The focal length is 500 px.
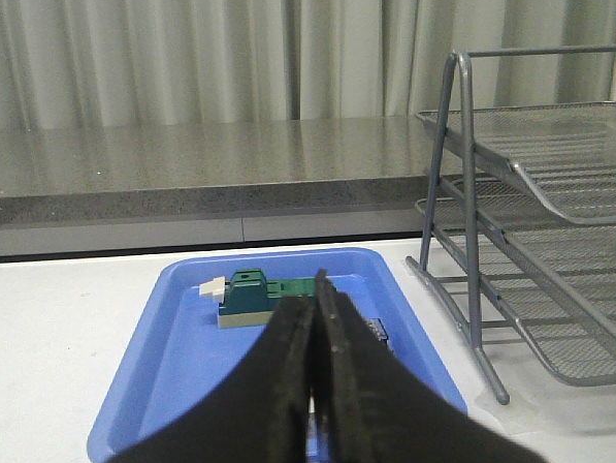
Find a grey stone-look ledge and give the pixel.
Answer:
(188,166)

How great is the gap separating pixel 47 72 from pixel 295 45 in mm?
569

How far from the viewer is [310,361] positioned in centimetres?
10.4

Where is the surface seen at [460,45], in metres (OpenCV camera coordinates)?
(0.353, -0.429, 1.158)

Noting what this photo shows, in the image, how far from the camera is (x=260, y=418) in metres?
0.071

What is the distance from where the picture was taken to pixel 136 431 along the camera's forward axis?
1.275 ft

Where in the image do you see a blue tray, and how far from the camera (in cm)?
[167, 368], 46.8 cm

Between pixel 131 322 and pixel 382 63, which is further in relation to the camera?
pixel 382 63

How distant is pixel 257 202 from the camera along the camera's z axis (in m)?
0.715

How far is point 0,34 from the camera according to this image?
113.3 centimetres

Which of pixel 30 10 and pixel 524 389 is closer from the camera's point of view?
pixel 524 389

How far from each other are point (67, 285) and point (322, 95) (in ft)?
2.486

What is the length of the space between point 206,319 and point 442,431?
497mm

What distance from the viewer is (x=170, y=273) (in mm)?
593

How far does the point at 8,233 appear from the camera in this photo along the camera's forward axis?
0.705 meters

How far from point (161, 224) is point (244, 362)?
26.01 inches

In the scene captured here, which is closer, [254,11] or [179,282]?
[179,282]

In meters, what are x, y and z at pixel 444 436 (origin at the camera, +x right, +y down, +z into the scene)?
(0.017, 0.026, 0.066)

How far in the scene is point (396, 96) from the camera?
3.898 ft
